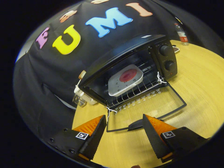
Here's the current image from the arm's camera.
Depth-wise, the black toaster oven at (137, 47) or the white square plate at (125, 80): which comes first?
The black toaster oven is nearer.
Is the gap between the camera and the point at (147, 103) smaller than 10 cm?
nope
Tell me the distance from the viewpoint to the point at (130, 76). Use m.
I'd estimate 0.300 m.
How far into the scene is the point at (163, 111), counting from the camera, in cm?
Its depth is about 17.0 cm.
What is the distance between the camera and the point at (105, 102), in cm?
Close to 29.6 cm.
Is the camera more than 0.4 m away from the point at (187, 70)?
nope
